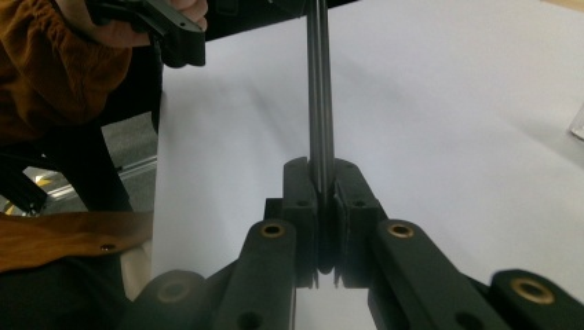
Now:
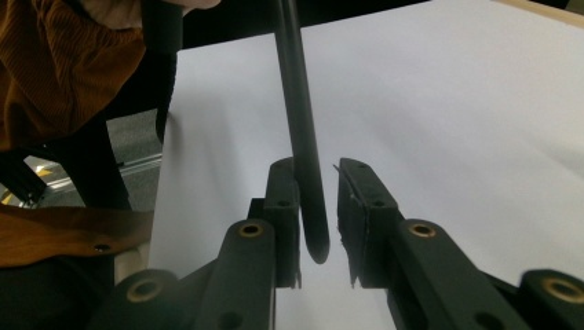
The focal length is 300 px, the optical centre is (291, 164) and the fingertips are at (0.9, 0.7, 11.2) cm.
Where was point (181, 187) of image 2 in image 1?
[177, 184]
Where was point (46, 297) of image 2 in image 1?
[59, 295]
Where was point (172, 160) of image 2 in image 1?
[168, 159]
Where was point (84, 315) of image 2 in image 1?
[97, 310]
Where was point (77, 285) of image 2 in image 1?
[88, 282]
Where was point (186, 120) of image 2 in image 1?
[179, 119]
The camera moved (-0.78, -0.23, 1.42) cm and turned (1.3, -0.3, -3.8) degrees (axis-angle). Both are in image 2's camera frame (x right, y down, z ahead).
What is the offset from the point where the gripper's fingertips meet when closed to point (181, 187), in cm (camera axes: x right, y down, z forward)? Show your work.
In image 1: (177, 184)
Lens distortion: small
Without the rotation = (177, 184) rotated by (-1.3, 0.3, 3.8) degrees = (177, 183)
Parallax in x = 177 - 181 = -4 px, too small to triangulate
Depth ≈ 24.2 cm
Right of the camera = (x - centre x) × depth / focal length = (181 - 291) × 24.2 / 300 = -8.9 cm
Down from the camera = (y - centre y) × depth / focal length = (187 - 164) × 24.2 / 300 = 1.9 cm
From the fingertips = (right, down, depth) - fingertips = (-8.9, 1.9, 24.2) - (0.9, 0.7, 11.2) = (-9.8, 1.2, 13.0) cm
Between the fingers? no
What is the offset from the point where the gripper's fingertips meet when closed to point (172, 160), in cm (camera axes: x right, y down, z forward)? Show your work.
In image 1: (168, 159)
Lens distortion: small
Without the rotation = (168, 159) rotated by (-1.3, 0.3, 3.8) degrees = (170, 158)
Parallax in x = 170 - 172 = -2 px, too small to triangulate
Depth ≈ 27.0 cm
Right of the camera = (x - centre x) × depth / focal length = (172 - 291) × 27.0 / 300 = -10.7 cm
Down from the camera = (y - centre y) × depth / focal length = (160 - 164) × 27.0 / 300 = -0.4 cm
From the fingertips = (right, down, depth) - fingertips = (-10.7, -0.4, 27.0) - (0.9, 0.7, 11.2) = (-11.6, -1.1, 15.8) cm
Between the fingers? no
